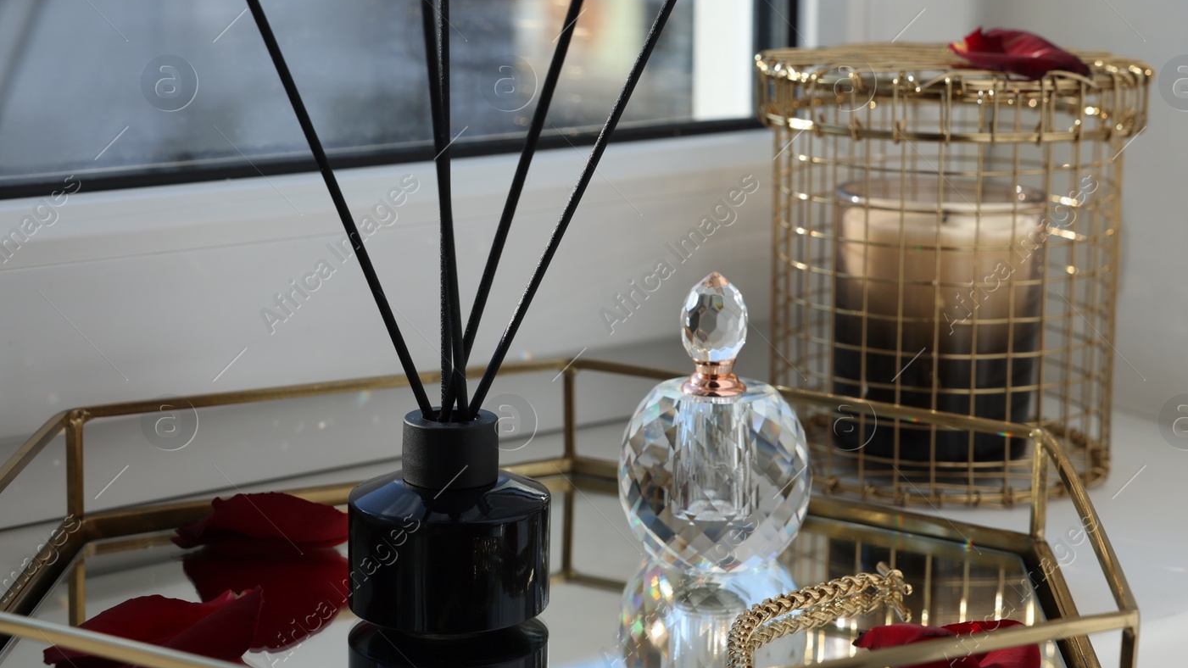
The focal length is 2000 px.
Q: Depth of the black bottle cap from the viewer, in centimeters?
A: 64.0cm
Q: Give me the range from the camera to the black reed stick at pixel (447, 227). (in centimeters)
A: 63.5cm
Q: Determine the additional camera distance of the gold wire basket at pixel (947, 259) over the glossy black glass bottle at pixel (449, 536). (in centimeters)
A: 20.0cm
Q: what depth is the crystal perfume bottle at pixel (716, 452) at
(in centimeters)
A: 71.4cm
Q: What's the camera's distance to the lit candle glass, in centimeters?
A: 82.5cm
Q: How far back from the lens is point (694, 492), in centimeters?
A: 71.3cm
Q: Tell me how far into the scene point (495, 527) sits, measured from the camera. (in centimeters)
A: 63.3cm
Q: What is the depth value of point (212, 449), in centimeters?
A: 84.2cm
